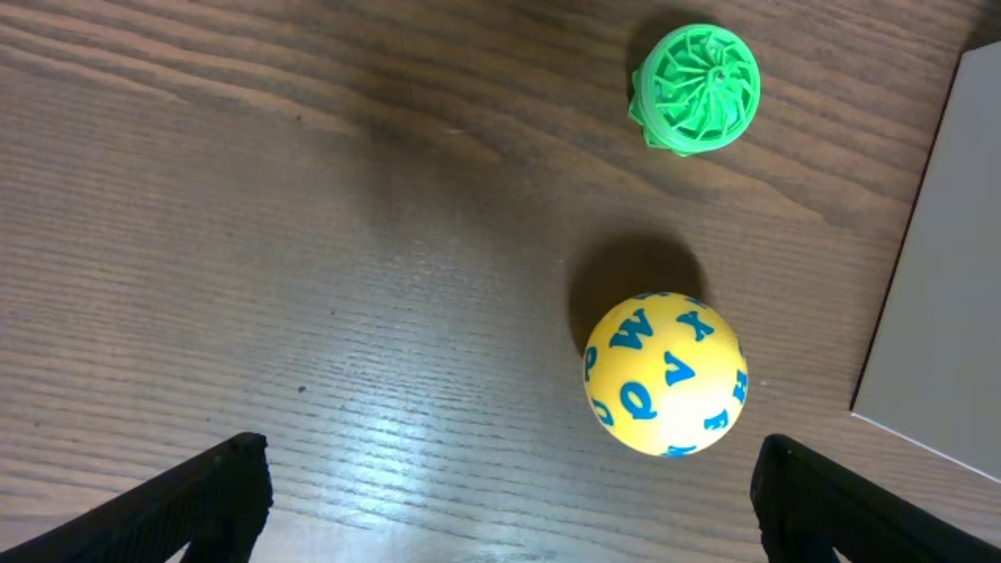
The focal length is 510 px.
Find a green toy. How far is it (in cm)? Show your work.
Pixel: (696, 78)
Endpoints: (653, 51), (737, 135)
Span in the image = √((737 − 653)² + (135 − 51)²) = 119 px
True span ≈ 5.0 cm
Depth = focal length × true span ÷ span in the image = 510 × 5.0 ÷ 119 = 21.4 cm
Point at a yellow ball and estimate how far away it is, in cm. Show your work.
Pixel: (665, 365)
Endpoints: (584, 374), (746, 374)
Span in the image = 746 − 584 = 162 px
True span ≈ 6.1 cm
Depth = focal length × true span ÷ span in the image = 510 × 6.1 ÷ 162 = 19.2 cm
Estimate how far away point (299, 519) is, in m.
0.235
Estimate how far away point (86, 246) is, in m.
0.214
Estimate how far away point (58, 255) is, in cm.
21.3
